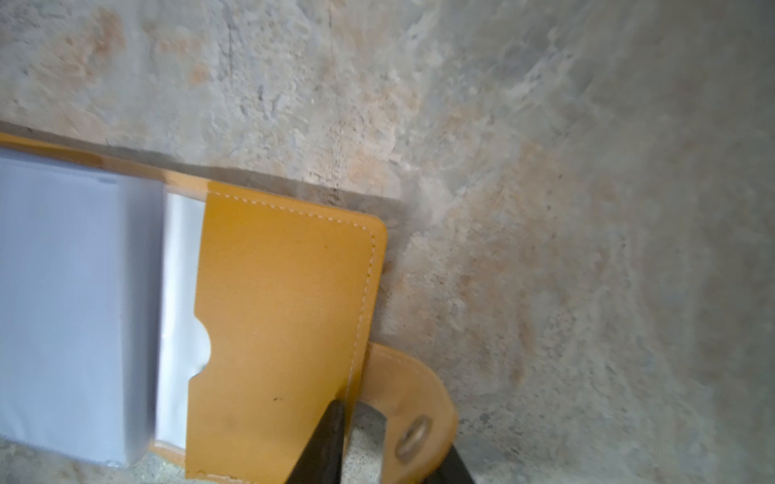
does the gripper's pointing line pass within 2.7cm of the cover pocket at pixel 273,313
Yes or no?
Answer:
No
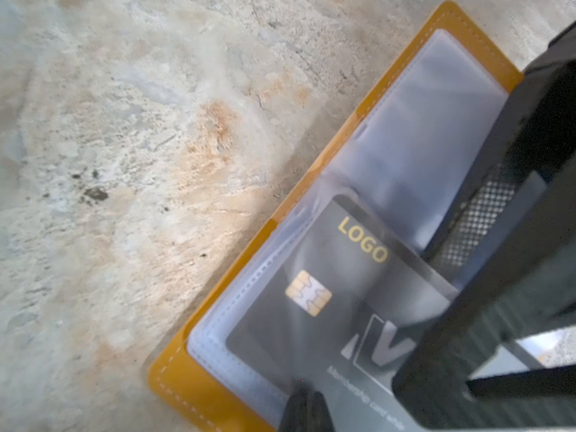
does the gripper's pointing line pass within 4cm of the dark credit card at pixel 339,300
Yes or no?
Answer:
Yes
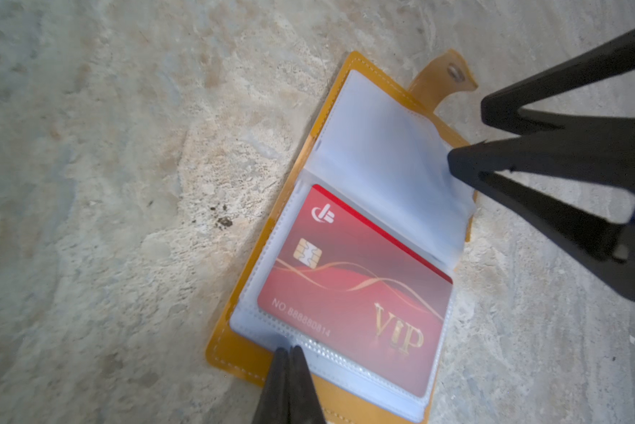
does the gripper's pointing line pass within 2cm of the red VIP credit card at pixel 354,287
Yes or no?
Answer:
No
